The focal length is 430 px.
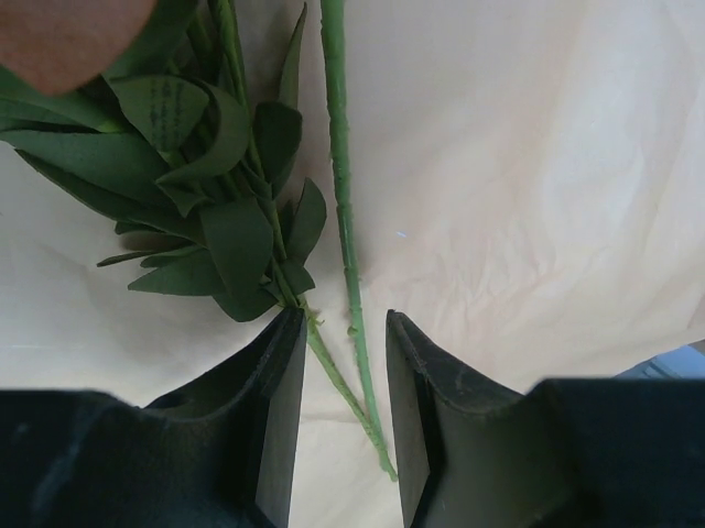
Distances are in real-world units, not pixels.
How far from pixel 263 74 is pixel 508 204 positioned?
123 mm

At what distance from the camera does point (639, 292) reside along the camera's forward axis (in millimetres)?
251

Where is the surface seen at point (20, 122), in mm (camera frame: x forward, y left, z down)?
(75, 58, -25)

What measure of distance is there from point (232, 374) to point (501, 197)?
0.440 ft

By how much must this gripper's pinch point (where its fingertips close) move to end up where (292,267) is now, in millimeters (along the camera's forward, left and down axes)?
(-23, 14, -18)

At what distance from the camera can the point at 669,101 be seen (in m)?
0.175

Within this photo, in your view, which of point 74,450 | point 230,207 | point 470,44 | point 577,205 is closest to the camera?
point 74,450

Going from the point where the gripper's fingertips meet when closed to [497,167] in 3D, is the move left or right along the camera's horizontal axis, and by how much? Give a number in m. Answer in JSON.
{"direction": "right", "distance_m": 0.058}

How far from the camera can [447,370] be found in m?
0.091

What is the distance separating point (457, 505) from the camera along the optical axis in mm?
62

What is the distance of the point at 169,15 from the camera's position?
0.070m

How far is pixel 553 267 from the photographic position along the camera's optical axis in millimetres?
231

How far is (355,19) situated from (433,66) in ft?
0.097

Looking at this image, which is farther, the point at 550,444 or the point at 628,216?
the point at 628,216

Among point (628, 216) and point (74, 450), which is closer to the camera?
point (74, 450)

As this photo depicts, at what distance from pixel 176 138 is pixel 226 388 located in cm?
4.8

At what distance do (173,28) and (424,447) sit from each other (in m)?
0.082

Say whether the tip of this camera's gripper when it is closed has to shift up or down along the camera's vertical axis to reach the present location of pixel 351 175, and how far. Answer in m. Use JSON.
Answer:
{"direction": "up", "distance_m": 0.045}

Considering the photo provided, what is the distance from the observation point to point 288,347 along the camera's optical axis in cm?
10.7

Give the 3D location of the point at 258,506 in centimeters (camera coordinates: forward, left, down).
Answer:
(7.3, 1.6, 4.1)

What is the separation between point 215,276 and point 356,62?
0.211 ft

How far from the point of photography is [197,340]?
0.135m

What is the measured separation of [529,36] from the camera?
0.133 m

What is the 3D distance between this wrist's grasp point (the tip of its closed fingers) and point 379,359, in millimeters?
63

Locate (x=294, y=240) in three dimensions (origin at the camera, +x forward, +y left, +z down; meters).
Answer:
(0.123, 0.017, -0.007)

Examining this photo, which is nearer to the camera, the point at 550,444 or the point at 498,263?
the point at 550,444

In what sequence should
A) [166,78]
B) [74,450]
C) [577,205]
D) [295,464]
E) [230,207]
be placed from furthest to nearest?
[295,464], [577,205], [230,207], [166,78], [74,450]
